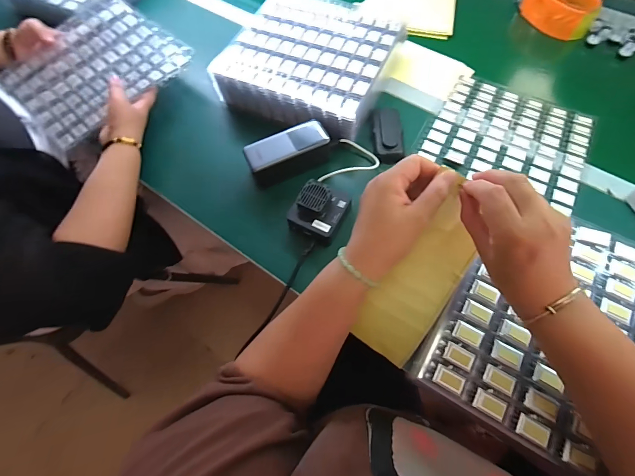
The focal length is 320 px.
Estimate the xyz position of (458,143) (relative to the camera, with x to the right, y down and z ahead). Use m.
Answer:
(0.238, -0.159, 0.518)

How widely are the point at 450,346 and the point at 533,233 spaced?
15.8 cm

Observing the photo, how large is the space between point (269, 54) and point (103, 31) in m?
0.343

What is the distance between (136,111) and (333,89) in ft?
1.069

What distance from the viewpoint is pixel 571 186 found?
46.7 cm

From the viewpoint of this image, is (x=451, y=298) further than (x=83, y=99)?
No

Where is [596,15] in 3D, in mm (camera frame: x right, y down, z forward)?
(554, -441, 588)

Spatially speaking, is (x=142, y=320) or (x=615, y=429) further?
(x=142, y=320)

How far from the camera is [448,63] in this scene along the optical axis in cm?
58.5

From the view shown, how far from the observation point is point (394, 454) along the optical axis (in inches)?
11.28

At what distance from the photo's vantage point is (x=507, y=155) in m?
0.501

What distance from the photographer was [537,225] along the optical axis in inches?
9.26

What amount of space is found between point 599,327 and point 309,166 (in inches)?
16.60

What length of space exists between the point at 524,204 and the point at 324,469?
25.0cm

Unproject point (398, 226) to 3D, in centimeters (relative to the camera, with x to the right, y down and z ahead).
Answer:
(7.5, -1.1, 28.9)

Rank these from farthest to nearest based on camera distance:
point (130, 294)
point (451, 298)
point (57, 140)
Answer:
point (130, 294) > point (57, 140) > point (451, 298)

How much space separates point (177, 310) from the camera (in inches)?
45.81

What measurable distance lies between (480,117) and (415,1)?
0.348m

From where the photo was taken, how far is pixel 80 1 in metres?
0.669

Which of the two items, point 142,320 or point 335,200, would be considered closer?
point 335,200

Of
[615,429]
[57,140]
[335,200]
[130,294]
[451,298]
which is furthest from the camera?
[130,294]

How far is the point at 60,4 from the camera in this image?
66.0 centimetres

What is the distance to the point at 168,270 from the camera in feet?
2.763
